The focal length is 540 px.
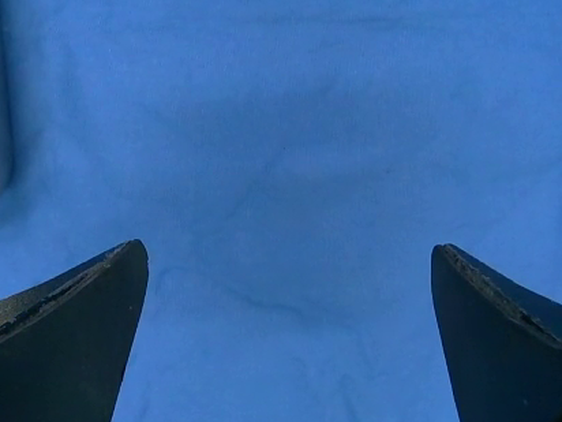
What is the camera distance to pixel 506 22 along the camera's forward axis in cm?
28.5

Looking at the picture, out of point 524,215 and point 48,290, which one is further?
point 524,215

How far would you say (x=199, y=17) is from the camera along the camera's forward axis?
26.9 cm

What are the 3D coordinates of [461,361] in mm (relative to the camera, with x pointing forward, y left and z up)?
(120, -41, -34)

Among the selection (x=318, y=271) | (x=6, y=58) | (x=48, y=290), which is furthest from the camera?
(x=318, y=271)

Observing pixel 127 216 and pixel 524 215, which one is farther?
pixel 524 215

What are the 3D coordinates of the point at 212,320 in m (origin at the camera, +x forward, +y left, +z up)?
(0.303, 0.038, -0.060)

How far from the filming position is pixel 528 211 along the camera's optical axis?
309mm

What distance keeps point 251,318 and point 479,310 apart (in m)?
0.209

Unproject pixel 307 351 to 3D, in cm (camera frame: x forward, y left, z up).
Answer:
(31.3, -1.6, -8.1)

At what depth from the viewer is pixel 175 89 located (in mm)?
275

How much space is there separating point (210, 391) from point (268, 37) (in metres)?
0.198

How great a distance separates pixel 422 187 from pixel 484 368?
20.3cm

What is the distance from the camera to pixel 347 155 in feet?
0.954

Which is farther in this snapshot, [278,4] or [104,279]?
[278,4]

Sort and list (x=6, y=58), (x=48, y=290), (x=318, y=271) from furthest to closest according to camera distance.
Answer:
(x=318, y=271) → (x=6, y=58) → (x=48, y=290)

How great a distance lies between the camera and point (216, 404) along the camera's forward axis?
1.029ft

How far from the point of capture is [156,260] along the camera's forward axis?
0.292m

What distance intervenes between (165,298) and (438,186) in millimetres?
164

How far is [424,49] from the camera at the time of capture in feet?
0.930

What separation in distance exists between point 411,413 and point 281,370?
0.087 meters

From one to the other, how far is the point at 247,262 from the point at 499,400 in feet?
0.686

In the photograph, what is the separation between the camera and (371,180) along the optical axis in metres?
0.295
